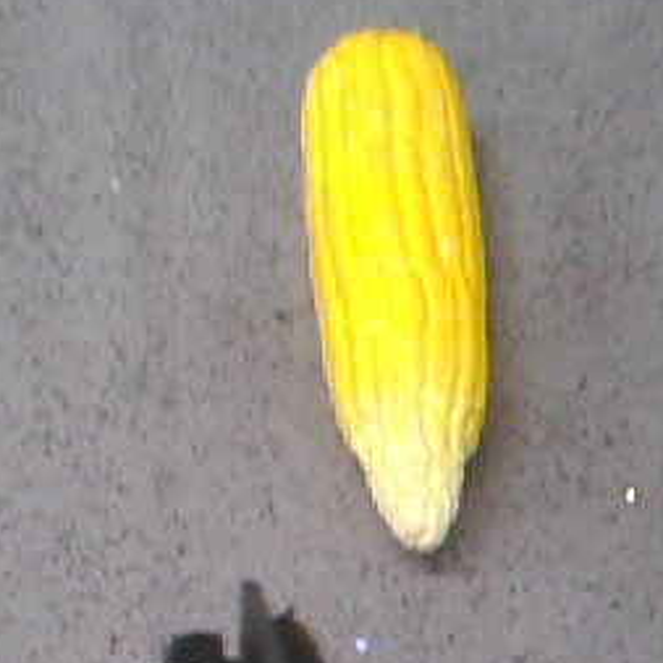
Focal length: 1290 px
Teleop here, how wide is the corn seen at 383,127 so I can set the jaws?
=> 4.5 cm
